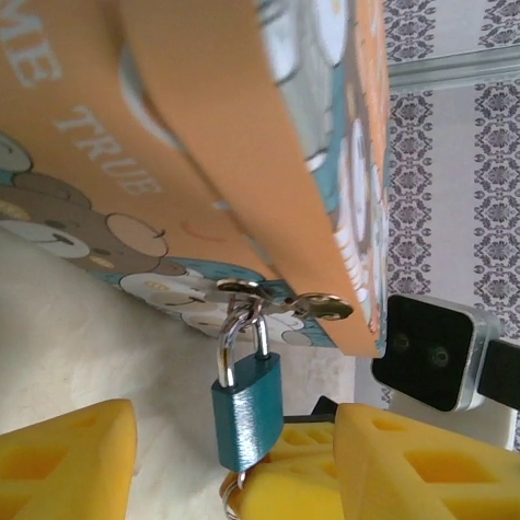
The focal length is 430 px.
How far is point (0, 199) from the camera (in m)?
0.080
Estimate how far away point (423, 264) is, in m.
0.702
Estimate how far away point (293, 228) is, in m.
0.067
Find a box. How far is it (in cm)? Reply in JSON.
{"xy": [140, 97], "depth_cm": 4.6}
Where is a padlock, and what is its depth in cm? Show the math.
Location: (246, 391)
Endpoints: (241, 305), (251, 466)
Apparent span = sqrt((251 - 241)**2 + (466 - 305)**2) = 161 px
Real span ~ 4.6 cm
Distance = focal length * real span / apparent span = 430 * 4.6 / 161 = 12.3 cm
